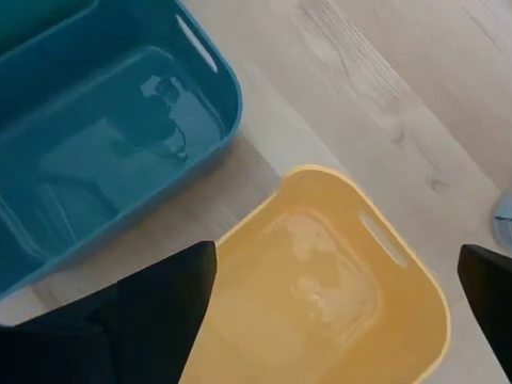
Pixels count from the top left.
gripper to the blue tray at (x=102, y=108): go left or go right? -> The answer is left.
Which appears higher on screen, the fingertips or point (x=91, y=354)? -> In the frame, the fingertips appear higher than point (x=91, y=354).
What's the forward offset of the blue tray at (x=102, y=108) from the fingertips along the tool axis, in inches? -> About 7.3 inches, forward only.
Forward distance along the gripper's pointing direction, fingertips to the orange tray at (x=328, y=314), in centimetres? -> Approx. 12.6 centimetres.
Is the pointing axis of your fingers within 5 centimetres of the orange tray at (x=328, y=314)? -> no
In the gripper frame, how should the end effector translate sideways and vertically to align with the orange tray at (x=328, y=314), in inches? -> It's 0.3 inches to the right and 5.1 inches down.
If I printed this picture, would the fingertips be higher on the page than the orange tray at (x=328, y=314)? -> Yes.
